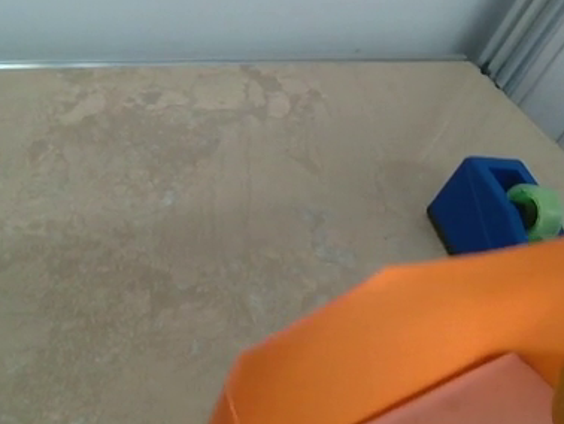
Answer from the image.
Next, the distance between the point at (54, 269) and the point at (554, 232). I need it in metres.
0.344 meters
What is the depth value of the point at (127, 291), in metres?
0.351 meters
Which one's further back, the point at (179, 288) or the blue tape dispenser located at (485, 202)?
The blue tape dispenser located at (485, 202)
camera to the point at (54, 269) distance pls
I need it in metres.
0.344 meters
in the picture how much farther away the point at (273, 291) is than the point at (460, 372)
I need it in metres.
0.195 meters
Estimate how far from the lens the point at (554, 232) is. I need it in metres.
0.429 meters
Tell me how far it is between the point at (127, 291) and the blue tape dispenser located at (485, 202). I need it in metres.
0.268 meters
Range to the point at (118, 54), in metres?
0.571 meters
